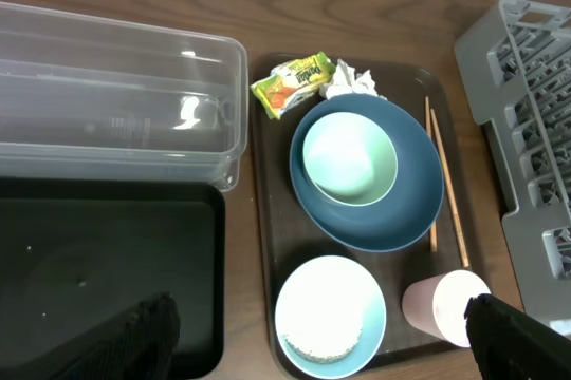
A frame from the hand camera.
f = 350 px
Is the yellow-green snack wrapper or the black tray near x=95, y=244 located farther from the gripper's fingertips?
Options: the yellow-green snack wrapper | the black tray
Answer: the yellow-green snack wrapper
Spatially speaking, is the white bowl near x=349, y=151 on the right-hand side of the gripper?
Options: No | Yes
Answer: Yes
